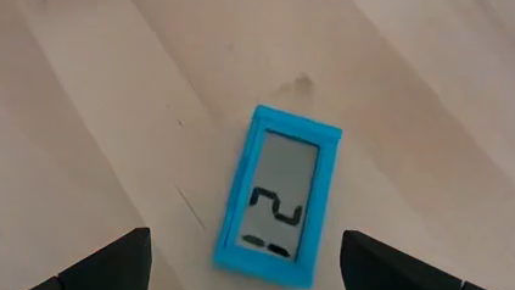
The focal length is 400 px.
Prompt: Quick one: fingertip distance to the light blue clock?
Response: About 45 mm straight-line.

